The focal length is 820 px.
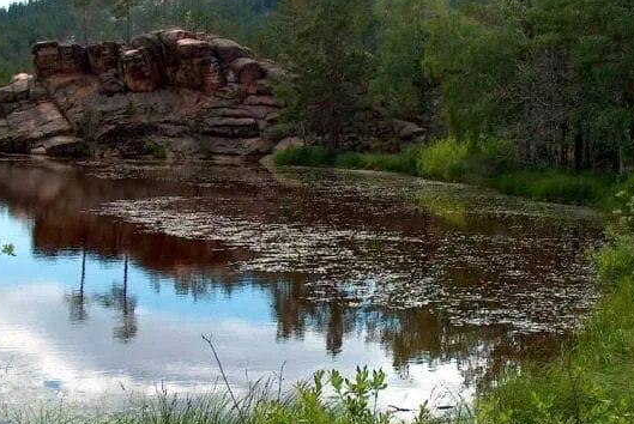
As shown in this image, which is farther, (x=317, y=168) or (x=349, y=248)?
(x=317, y=168)

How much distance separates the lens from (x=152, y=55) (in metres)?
60.1

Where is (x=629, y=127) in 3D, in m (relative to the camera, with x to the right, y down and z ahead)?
(9.46, -2.57, 25.19)

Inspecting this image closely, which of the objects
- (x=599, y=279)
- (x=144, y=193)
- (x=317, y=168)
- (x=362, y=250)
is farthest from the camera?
(x=317, y=168)

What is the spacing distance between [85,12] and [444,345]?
70.7 metres

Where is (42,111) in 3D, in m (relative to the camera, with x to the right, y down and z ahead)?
(-20.37, -7.42, 59.56)

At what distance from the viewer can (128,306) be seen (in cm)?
1140

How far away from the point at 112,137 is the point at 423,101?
23.6 m

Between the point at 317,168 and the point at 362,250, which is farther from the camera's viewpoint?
the point at 317,168

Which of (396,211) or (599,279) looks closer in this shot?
(599,279)

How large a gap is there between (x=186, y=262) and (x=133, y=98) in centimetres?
4717

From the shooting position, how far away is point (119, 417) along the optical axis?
5.97 meters

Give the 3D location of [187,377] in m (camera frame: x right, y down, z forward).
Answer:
(-1.29, 1.65, 8.12)

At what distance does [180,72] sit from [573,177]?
39087 mm

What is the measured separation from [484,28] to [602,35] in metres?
8.69

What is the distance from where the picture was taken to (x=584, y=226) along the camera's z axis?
20.0 m

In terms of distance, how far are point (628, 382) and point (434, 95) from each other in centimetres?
4073

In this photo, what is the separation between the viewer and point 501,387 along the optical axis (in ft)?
23.1

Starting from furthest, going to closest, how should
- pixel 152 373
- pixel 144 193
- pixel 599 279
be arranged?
pixel 144 193 → pixel 599 279 → pixel 152 373

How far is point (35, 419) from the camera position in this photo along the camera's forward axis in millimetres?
6281

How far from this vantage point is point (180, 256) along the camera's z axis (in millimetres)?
15338

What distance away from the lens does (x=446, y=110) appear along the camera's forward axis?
3557 cm

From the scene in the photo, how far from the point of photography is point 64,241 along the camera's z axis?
17.4 meters
